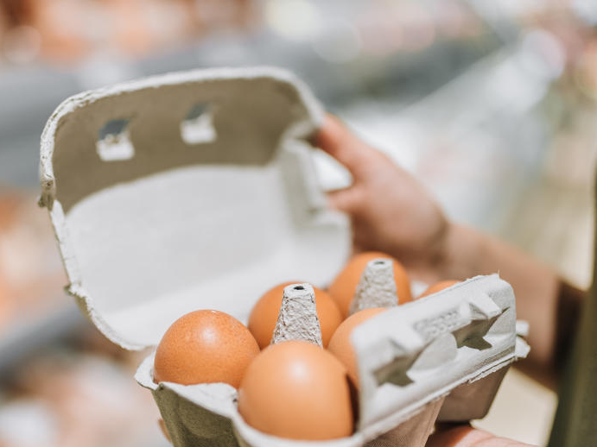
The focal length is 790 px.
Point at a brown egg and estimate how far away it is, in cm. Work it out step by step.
Location: (297, 393)
Endpoints: (243, 377), (354, 412)
Size in pixels = sqrt((354 - 243)^2 + (412 - 377)^2) = 116 px
Physical size ≈ 4.5 cm
Distance = focal length * physical size / size in pixels = 790 * 4.5 / 116 = 30.6 cm
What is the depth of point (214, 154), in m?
0.44
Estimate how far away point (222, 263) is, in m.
0.45
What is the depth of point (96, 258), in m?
0.38
